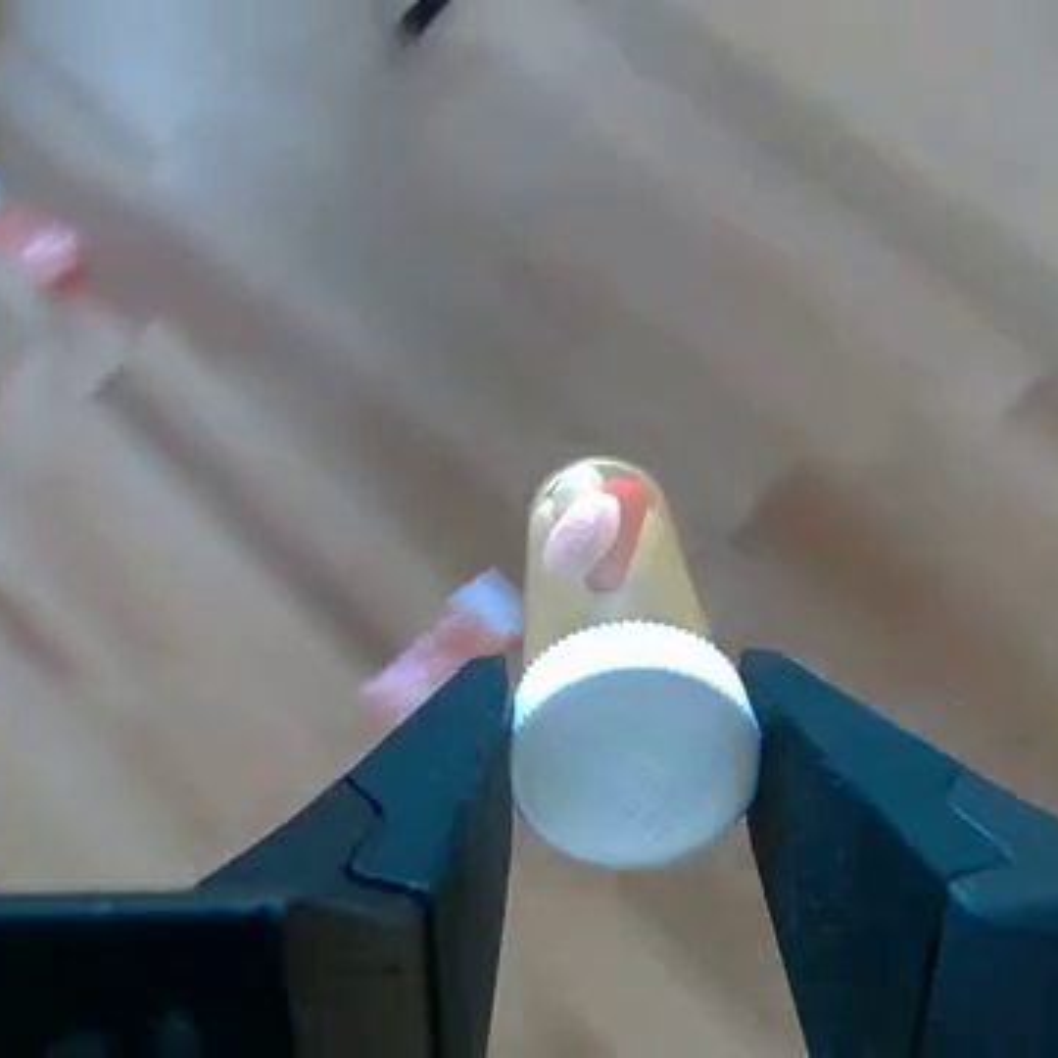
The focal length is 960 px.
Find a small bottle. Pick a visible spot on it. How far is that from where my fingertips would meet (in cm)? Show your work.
Where the fingertips would meet: pixel (635, 691), depth ≈ 10.9 cm
Small bottle: pixel (636, 724), depth ≈ 8.9 cm
Forward = object depth − fingertip depth = 8.9 − 10.9 = -2.0 cm
Right of the fingertips ≈ -0.2 cm
Down from the fingertips ≈ 0.0 cm
Distance = √(forward² + right² + down²) = √((-2.0)² + (-0.2)² + 0.0²) = 2.0 cm
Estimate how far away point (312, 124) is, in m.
0.40
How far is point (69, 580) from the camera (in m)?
0.40
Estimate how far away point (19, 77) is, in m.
0.43
